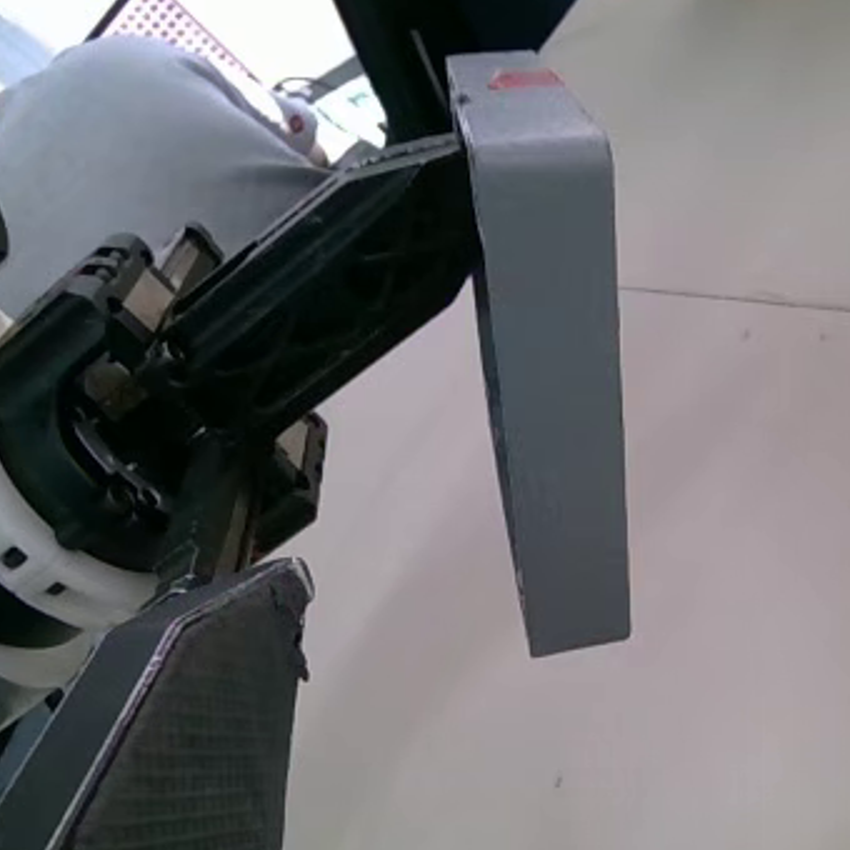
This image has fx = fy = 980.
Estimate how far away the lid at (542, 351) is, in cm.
11.6
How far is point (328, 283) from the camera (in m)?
0.16
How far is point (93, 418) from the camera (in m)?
0.17
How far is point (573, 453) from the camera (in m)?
0.13
